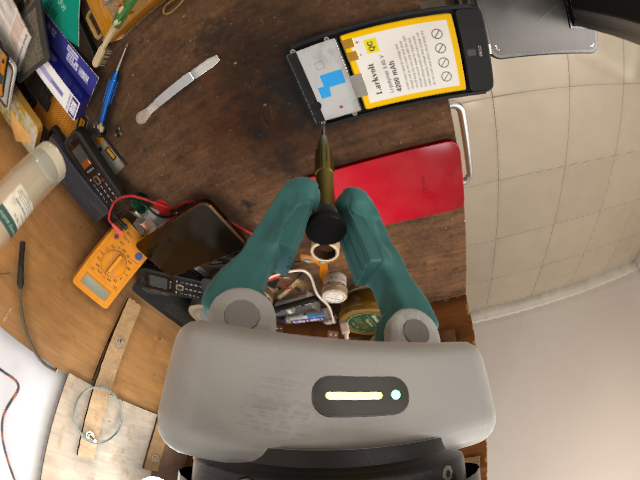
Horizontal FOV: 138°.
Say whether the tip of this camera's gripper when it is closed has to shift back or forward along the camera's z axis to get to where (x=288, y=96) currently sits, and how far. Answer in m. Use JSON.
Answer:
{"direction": "forward", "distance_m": 0.067}

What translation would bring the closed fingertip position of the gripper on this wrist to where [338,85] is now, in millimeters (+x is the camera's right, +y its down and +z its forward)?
(11, -96, 51)

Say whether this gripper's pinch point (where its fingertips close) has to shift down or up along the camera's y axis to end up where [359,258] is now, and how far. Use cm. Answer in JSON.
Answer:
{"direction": "down", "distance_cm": 2.5}

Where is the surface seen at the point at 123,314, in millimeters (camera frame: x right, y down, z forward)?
(-305, 115, 322)

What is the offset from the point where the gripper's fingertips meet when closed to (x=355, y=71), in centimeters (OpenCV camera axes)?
(2.3, -10.3, 4.1)

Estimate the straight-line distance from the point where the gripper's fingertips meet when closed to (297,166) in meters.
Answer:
0.127

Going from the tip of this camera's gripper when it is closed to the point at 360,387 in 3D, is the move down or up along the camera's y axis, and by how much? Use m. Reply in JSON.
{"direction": "down", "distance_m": 0.045}

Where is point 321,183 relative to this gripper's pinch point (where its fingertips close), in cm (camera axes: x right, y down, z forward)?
(-0.2, -0.9, 0.3)

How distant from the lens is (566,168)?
85.9 centimetres

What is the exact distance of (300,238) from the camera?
99 mm

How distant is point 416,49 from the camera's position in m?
0.143

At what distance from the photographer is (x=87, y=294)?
0.871 feet

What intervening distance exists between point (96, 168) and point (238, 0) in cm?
24.3

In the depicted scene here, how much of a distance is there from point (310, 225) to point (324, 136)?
3.55 inches

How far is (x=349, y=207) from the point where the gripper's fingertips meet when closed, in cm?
1.7

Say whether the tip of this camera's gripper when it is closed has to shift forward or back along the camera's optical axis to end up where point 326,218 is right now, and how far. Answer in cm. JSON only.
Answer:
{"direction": "back", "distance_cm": 2.0}

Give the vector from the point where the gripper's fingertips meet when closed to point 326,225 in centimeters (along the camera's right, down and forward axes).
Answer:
(0.0, 1.2, -1.7)

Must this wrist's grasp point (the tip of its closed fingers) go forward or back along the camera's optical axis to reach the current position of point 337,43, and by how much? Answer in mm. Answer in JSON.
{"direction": "forward", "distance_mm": 28}

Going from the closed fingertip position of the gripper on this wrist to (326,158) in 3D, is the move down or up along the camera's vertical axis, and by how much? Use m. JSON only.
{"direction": "up", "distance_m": 0.027}
